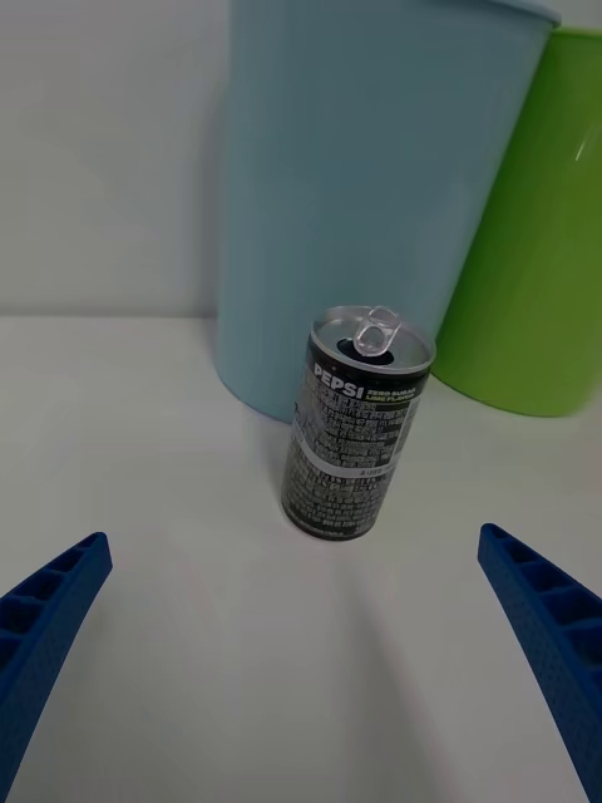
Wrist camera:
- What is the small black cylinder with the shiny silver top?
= It is an opened can of Pepsi, labelled zero sugar and lime flavor.
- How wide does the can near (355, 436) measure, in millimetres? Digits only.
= 51
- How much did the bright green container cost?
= Can't tell from the photo.
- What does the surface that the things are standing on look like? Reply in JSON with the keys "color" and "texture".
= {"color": "white", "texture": "smooth"}
